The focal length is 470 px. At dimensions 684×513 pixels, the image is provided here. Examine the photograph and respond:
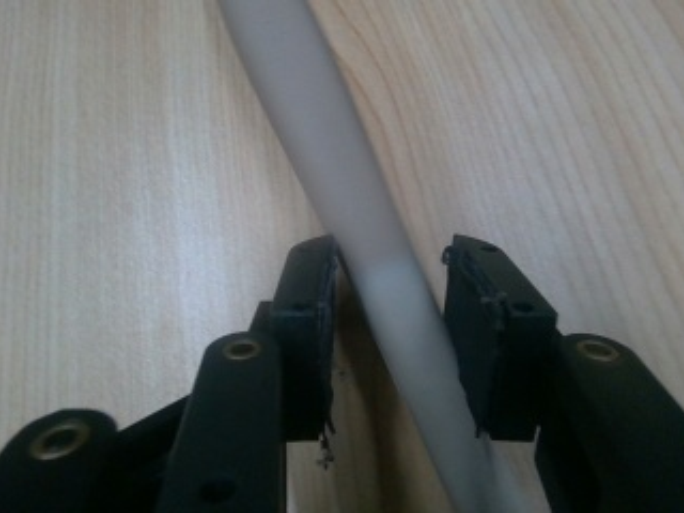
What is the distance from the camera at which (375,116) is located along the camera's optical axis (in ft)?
0.429

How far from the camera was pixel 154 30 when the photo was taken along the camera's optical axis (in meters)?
0.142

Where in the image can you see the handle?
(321, 129)

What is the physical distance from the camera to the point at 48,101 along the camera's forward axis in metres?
0.133

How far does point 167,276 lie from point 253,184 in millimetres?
32

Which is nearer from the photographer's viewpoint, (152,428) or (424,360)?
(152,428)

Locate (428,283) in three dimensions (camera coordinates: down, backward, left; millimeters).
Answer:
(6, -96, -18)

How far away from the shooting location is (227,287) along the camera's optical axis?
4.54 inches

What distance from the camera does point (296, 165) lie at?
0.114 meters

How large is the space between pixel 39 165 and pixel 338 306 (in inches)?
3.71

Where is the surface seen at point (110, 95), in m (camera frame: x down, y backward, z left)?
(-0.047, -0.134, 0.067)

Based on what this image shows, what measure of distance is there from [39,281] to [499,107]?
13.1cm

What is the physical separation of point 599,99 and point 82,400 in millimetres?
158

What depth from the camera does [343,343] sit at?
0.309 feet

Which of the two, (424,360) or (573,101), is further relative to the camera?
(573,101)

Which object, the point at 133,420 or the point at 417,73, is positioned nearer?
the point at 133,420

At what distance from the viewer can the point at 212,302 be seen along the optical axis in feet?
0.375

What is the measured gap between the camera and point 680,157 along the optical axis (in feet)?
0.417
